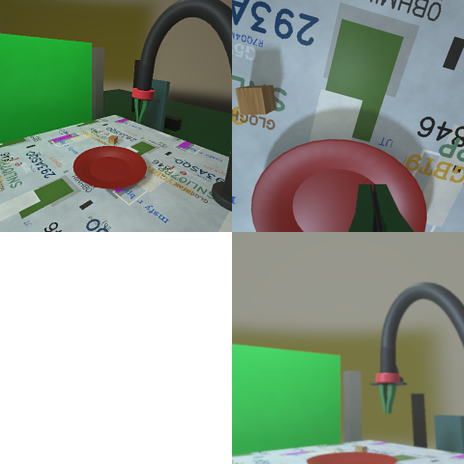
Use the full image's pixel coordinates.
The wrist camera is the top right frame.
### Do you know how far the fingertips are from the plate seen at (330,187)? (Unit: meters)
0.155

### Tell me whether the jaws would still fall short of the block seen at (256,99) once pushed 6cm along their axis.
Yes

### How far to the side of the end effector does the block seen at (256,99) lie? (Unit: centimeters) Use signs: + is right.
-11.0

